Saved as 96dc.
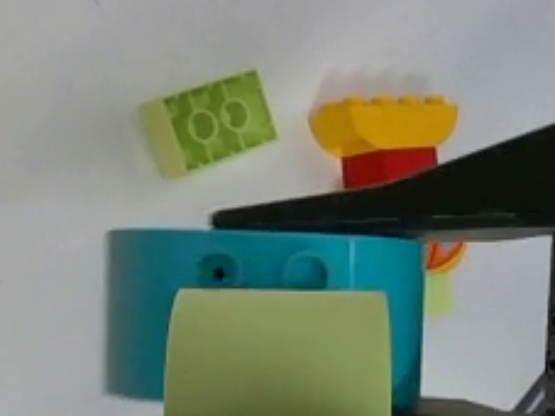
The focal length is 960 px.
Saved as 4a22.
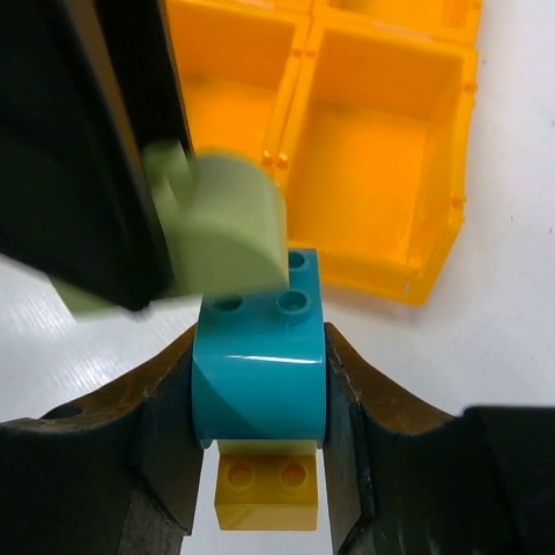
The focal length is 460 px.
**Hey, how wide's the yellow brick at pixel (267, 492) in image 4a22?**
Around 2.7 centimeters across.

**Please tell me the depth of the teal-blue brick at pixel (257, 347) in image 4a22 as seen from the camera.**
The depth is 10.8 centimeters.

